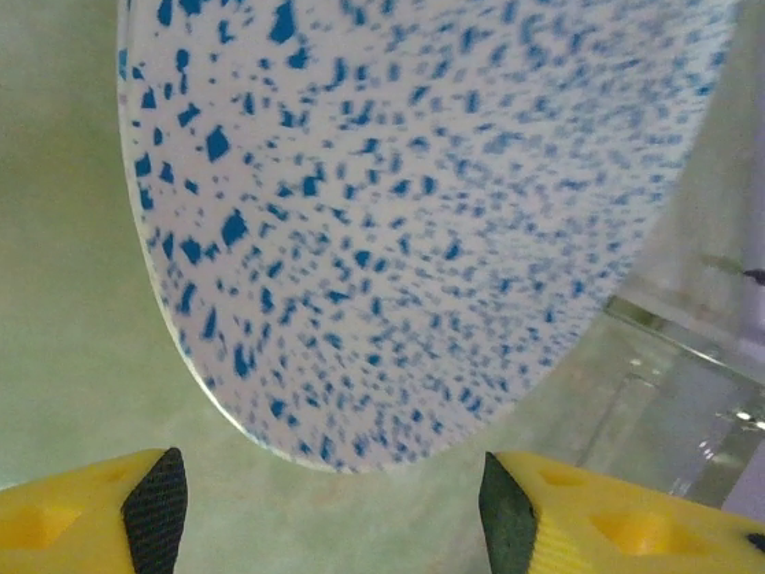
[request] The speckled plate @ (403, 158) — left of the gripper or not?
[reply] No
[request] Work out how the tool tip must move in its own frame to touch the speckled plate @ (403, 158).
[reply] Right: 0.018 m, then up: 0.029 m, then forward: 0.075 m
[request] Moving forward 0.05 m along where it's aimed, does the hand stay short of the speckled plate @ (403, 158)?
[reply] Yes
